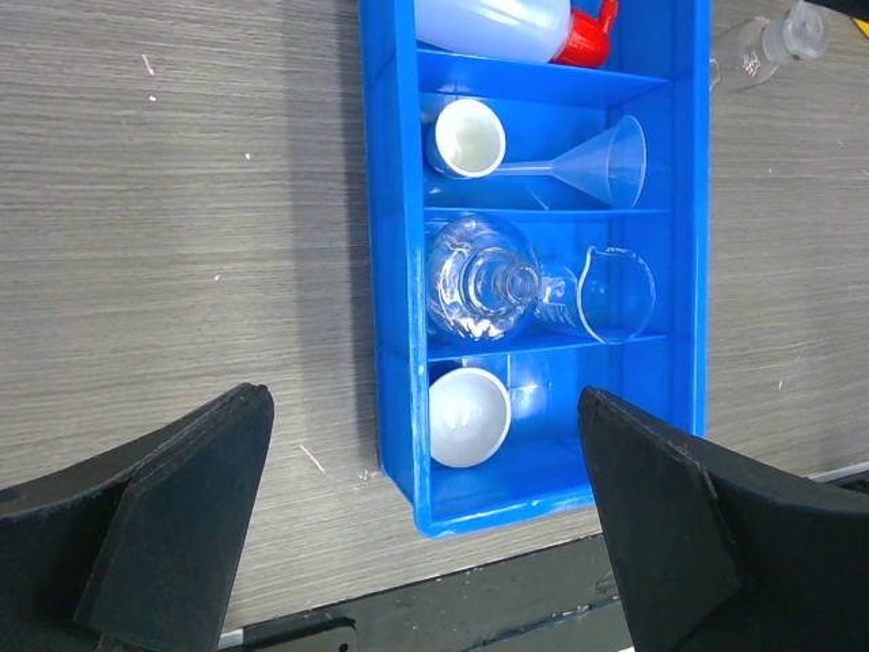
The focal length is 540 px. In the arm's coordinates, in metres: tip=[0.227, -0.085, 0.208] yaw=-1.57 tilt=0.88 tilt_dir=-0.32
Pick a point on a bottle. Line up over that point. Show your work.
Bottle: pixel (481, 268)
Spot straight below the gripper: (314, 342)
Offset right in the image ≈ 0.084 m
Offset up in the image ≈ 0.045 m
Image right, in the arm's axes = (cos(yaw), sin(yaw)) = (cos(-1.57), sin(-1.57)) = (0.001, -1.000)
Image up, in the arm's axes = (-sin(yaw), cos(yaw)) = (1.000, 0.001)
Move = offset right × image right + offset up × image up = 0.084 × (0.001, -1.000) + 0.045 × (1.000, 0.001) = (0.045, -0.084) m
New position = tip + move = (0.227, -0.085) + (0.045, -0.084) = (0.272, -0.169) m
Length of the move = √(0.045² + (-0.084)²) = 0.095 m
Already lined up (within 0.02 m)? 0.095 ≥ 0.02, so no
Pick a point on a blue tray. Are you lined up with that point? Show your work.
Blue tray: pixel (550, 107)
Spot straight below the gripper: (314, 342)
Offset right in the image ≈ 0.164 m
Offset up in the image ≈ 0.162 m
Image right, in the arm's axes = (cos(yaw), sin(yaw)) = (cos(-1.57), sin(-1.57)) = (0.001, -1.000)
Image up, in the arm's axes = (-sin(yaw), cos(yaw)) = (1.000, 0.001)
Move = offset right × image right + offset up × image up = 0.164 × (0.001, -1.000) + 0.162 × (1.000, 0.001) = (0.162, -0.164) m
New position = tip + move = (0.227, -0.085) + (0.162, -0.164) = (0.389, -0.249) m
Length of the move = √(0.162² + (-0.164)²) = 0.231 m
Lined up (within 0.02 m)? 0.231 ≥ 0.02, so no
